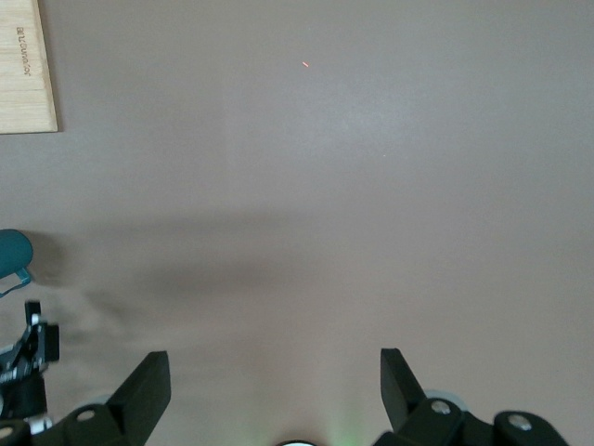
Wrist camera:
> How much distance separates the camera from pixel (32, 413)? A rough figure will do.
around 465 millimetres
> Estimate the distance from the camera to pixel (368, 241). A rough figure will do.
around 628 millimetres
> Please verify whether the lens is less than 1000 millimetres from pixel (335, 101). Write 1 for yes and 0 for no.
1
> Tell me the distance between the camera and pixel (44, 257). A rough figure will do.
around 630 millimetres
> Between pixel (504, 430) and pixel (533, 287), which is further from where the shot was taken?
pixel (533, 287)
> What is the depth value of pixel (79, 87)? A rough figure will do.
around 577 millimetres
> how far between pixel (335, 101) and pixel (504, 430)
A rough figure will do.
around 553 millimetres
